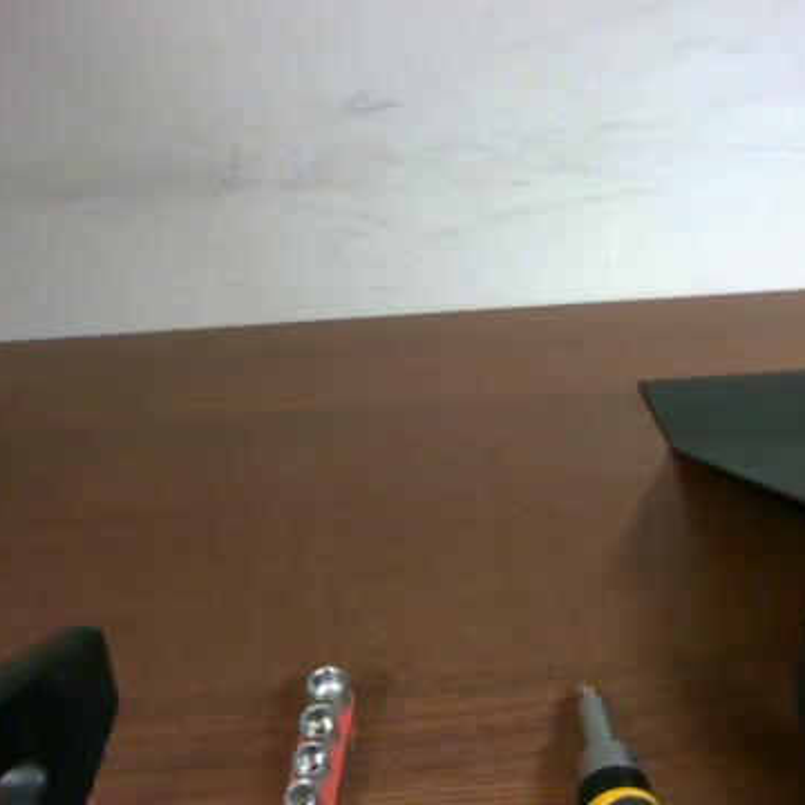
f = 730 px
The camera is separated from the screwdriver located at column 604, row 756 by 243 millimeters.
For alignment with the screwdriver located at column 604, row 756, the direction of travel is right.
